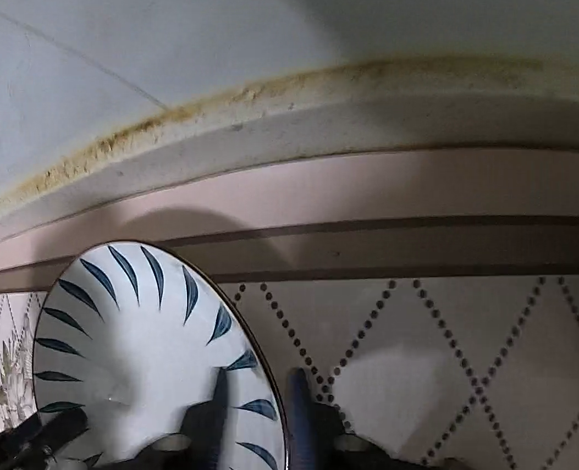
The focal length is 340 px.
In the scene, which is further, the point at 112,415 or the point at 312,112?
the point at 112,415

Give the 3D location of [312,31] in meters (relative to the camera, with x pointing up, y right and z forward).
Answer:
(0.060, 0.008, 0.086)

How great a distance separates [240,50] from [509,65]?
3.49 inches

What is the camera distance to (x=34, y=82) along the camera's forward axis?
0.274 feet

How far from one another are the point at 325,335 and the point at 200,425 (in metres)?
0.072

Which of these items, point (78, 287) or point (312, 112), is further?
point (78, 287)

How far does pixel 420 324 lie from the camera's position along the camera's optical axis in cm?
13.0

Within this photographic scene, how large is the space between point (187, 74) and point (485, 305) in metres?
0.141

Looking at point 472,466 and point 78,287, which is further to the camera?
point 78,287

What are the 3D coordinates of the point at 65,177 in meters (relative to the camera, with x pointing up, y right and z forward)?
(0.036, -0.121, 0.157)

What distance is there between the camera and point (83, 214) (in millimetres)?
202

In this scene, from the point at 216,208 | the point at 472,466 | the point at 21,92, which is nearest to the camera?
the point at 21,92

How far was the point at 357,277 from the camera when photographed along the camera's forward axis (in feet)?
0.464

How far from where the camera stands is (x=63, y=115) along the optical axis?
0.109 meters

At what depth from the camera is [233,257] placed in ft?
0.528

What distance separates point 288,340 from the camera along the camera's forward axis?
5.76 inches

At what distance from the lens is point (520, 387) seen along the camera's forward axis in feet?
0.359

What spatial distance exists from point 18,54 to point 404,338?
173 millimetres

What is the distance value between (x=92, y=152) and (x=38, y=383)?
6.02 inches

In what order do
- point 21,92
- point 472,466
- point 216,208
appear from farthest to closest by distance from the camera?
point 216,208 → point 472,466 → point 21,92

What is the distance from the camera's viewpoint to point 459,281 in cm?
12.7

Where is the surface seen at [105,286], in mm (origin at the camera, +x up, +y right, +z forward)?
(-25, -101, 167)

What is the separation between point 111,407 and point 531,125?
266 mm
